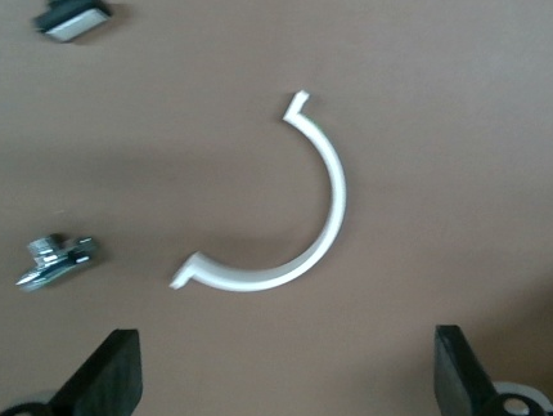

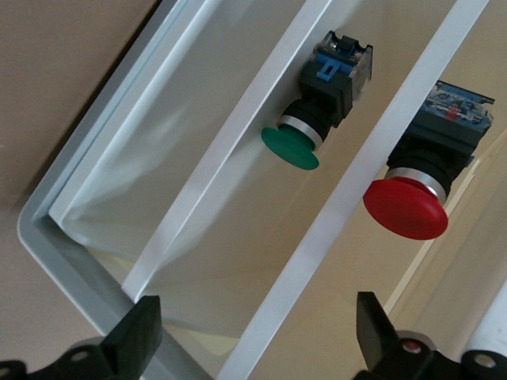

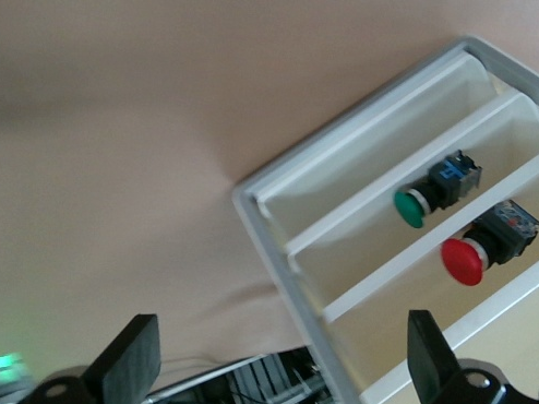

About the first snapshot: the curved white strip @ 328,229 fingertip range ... 258 mm
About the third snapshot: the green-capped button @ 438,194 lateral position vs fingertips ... 122 mm to the right
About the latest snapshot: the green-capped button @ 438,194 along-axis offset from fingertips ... 215 mm
